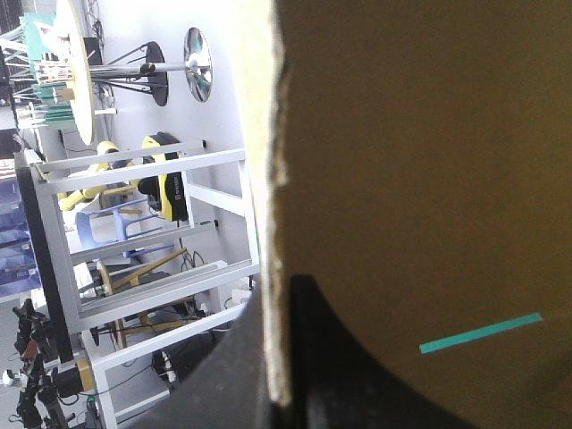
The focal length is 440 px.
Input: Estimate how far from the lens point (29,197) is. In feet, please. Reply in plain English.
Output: It's roughly 5.4 feet from the lens.
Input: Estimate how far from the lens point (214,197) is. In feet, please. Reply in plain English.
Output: It's roughly 9.2 feet from the lens.
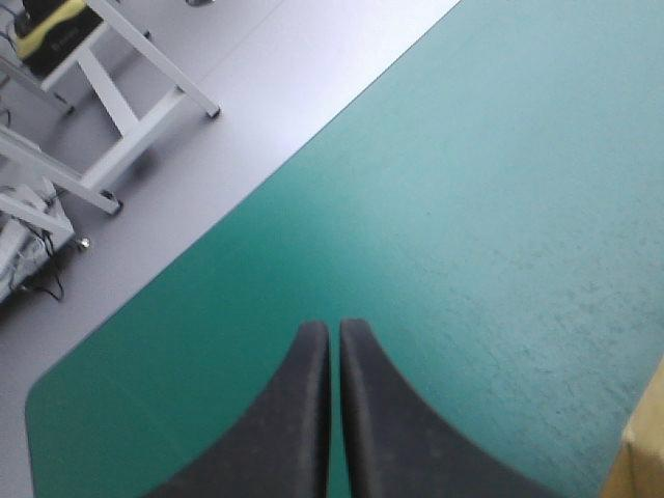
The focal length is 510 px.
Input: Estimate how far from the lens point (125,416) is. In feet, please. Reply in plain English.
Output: It's roughly 1.7 feet from the lens.
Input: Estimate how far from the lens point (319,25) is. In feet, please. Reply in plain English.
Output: It's roughly 7.0 feet from the lens.
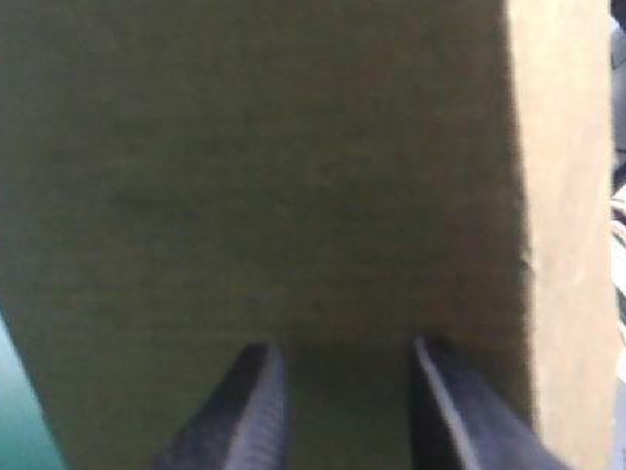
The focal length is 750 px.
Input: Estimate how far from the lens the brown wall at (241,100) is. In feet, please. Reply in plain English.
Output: It's roughly 0.4 feet from the lens.
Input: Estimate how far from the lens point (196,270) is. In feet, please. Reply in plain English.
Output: It's roughly 0.4 feet from the lens.
